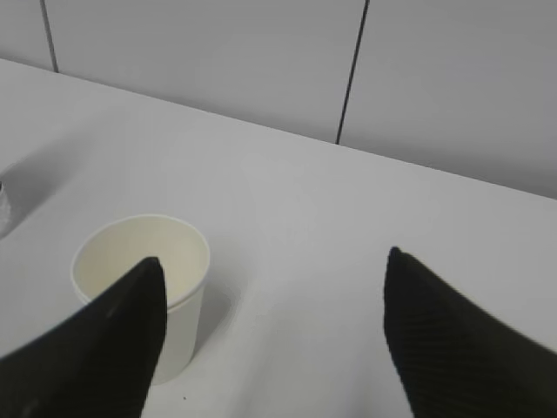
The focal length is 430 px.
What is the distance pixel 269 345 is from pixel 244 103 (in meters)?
0.34

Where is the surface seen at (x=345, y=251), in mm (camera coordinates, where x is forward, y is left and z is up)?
(391, -60, -53)

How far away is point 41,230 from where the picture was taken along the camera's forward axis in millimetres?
377

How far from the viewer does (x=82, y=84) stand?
59.7 centimetres

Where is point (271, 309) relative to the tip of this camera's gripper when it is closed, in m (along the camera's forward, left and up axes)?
(0.213, 0.006, -0.066)

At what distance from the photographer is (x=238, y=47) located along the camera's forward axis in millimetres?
514

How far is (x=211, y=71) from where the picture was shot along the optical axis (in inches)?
21.43

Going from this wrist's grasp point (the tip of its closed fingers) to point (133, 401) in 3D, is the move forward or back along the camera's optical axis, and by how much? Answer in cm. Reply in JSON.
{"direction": "back", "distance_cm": 2.6}

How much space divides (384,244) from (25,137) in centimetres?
40.7

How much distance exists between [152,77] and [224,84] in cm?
10.7

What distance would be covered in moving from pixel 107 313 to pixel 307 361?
244 millimetres

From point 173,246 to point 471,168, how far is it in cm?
39.8

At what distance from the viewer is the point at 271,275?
36.0 centimetres

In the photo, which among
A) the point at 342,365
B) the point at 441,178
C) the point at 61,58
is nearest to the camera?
the point at 342,365

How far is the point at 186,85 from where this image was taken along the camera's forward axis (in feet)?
1.86

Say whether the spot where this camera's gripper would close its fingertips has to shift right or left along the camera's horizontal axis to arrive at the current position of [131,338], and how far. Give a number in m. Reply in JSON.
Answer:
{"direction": "left", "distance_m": 0.031}

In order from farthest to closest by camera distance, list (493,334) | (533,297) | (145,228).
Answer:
1. (533,297)
2. (145,228)
3. (493,334)

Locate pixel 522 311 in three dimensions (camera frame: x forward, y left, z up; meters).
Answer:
(0.356, -0.200, -0.098)

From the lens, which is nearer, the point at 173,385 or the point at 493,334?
the point at 493,334

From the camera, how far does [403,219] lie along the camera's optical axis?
43.2cm

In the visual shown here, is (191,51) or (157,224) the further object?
(191,51)

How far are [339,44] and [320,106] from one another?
3.05 inches

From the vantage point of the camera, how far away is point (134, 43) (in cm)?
55.6

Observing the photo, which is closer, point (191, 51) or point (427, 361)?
point (427, 361)

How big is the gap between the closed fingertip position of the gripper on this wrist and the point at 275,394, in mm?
195

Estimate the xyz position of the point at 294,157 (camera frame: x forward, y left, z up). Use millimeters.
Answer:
(501, -17, 42)

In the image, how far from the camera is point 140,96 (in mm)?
584
